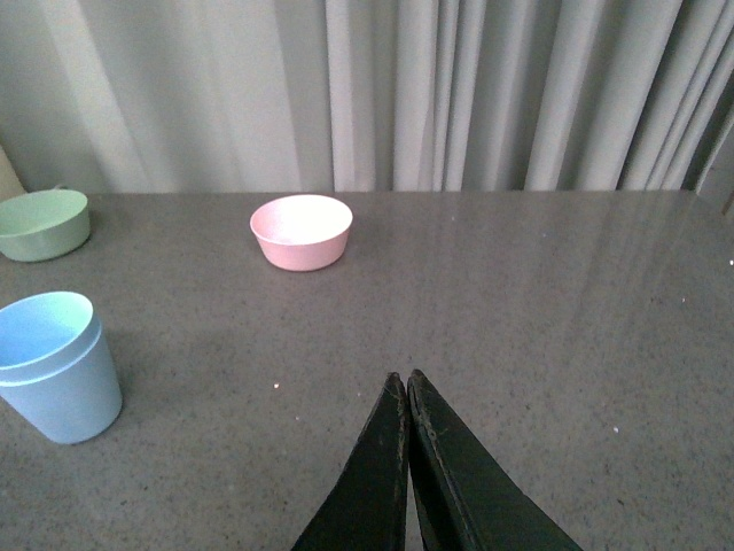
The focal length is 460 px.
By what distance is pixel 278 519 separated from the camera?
0.296m

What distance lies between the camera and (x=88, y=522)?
11.59 inches

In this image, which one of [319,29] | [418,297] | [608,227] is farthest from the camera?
[608,227]

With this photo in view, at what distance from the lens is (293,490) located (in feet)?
1.022

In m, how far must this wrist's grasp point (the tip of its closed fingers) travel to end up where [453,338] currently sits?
0.344

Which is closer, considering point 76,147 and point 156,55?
point 156,55

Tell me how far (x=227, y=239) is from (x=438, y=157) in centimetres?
32.1

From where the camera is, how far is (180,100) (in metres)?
0.636

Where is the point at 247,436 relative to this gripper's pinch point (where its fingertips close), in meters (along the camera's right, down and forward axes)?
(-0.099, 0.096, 0.246)

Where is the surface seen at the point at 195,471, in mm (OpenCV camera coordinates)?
(-122, 136, 323)

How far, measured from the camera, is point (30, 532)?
0.290 m

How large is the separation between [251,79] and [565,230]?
1.527ft

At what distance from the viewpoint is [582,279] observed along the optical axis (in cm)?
51.5

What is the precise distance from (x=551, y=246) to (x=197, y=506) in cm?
47.9

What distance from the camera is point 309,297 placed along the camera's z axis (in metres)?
0.487

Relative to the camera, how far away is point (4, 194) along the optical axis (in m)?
0.611

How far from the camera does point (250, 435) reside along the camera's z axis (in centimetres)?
34.7

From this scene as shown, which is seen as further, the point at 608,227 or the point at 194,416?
the point at 608,227

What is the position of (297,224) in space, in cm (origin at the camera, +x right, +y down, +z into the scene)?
(-8.9, -7.2, 58.4)

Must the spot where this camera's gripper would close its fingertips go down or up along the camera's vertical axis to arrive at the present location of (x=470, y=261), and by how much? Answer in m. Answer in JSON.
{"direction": "up", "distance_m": 0.046}

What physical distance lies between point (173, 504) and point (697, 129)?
30.11 inches

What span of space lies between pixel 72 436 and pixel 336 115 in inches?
19.06

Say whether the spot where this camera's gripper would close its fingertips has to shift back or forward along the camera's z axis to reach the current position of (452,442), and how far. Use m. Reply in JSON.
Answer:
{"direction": "back", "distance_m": 0.025}

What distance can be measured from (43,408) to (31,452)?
0.180 feet

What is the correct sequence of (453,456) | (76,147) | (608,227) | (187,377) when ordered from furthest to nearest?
(76,147) → (608,227) → (187,377) → (453,456)

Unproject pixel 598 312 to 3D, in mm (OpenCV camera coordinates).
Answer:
(236, 33, 465)
